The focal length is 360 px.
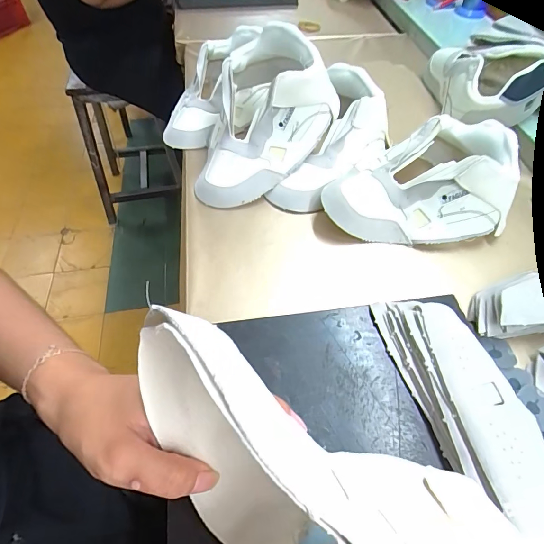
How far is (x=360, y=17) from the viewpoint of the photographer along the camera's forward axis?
0.905 meters

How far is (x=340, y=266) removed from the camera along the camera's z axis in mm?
466

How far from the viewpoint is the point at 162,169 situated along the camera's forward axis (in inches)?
62.08

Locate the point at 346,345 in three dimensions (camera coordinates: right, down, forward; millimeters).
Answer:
(73, 72, 350)

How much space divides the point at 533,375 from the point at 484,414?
116 millimetres

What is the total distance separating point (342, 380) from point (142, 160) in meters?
1.495

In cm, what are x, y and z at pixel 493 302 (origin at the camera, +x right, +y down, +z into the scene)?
(23.8, 3.2, 38.4)

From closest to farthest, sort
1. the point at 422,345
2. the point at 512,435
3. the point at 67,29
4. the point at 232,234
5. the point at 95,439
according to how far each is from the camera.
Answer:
the point at 95,439 → the point at 512,435 → the point at 422,345 → the point at 232,234 → the point at 67,29

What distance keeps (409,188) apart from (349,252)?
10.8cm

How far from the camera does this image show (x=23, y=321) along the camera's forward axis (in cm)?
26.4

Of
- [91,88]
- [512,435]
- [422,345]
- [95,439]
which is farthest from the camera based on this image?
[91,88]

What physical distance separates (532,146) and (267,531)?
0.636m

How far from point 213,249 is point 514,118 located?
1.622 ft

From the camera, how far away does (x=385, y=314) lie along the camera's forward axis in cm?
35.9

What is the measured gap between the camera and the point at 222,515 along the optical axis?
0.730 ft

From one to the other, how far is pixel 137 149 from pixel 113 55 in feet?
2.181

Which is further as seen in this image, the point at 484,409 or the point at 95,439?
the point at 484,409

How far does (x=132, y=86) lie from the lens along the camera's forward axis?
38.68 inches

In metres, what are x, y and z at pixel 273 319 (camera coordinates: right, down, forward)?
(0.002, 0.048, 0.365)

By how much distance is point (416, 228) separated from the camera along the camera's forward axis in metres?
0.449

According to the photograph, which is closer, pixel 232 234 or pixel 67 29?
pixel 232 234

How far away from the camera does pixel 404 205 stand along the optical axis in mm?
449

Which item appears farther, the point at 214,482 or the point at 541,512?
the point at 541,512
